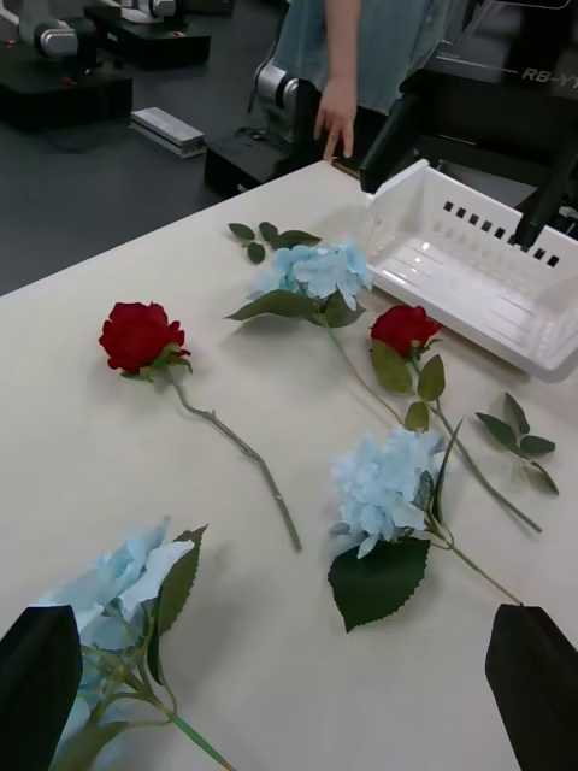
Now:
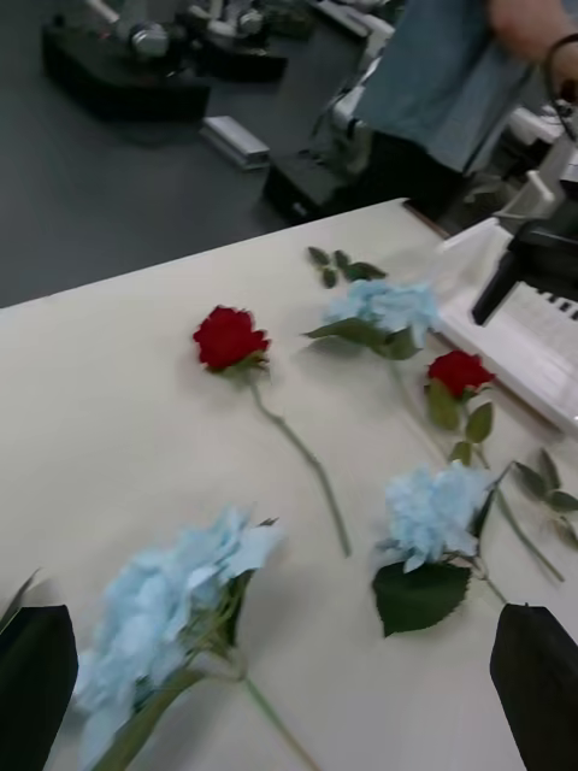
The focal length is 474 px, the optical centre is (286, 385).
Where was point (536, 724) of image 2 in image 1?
on the gripper
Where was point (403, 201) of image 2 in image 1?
[332, 160]
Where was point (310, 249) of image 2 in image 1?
[231, 227]
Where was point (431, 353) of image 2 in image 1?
[375, 313]
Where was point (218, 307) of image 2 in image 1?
[118, 305]
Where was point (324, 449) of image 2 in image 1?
[263, 438]
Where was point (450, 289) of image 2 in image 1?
[391, 243]
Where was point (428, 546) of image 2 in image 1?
[377, 526]
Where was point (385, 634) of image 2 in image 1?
[347, 629]
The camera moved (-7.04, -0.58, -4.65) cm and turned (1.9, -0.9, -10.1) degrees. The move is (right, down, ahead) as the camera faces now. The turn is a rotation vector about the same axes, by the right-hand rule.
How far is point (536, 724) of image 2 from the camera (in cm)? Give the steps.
In image 1: it moves with the camera, so can't triangulate
Depth ≈ 8.7 cm
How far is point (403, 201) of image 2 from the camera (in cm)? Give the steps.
In image 1: (332, 160)
Lens distortion: small
Corrected for the turn = (332, 160) rotated by (-1.9, 0.9, 10.1) degrees = (376, 190)
Disparity in x = 376 - 403 = -27 px
Pixels from centre = 376 - 286 = 90 px
Depth = (focal length · move right - pixels from centre · move ahead) / disparity = (474 · (-7.04) - 90 · (-4.65)) / (-27) = (-3336.96 - (-418.5)) / (-27) = -2918.46 / (-27) = 108.1 cm
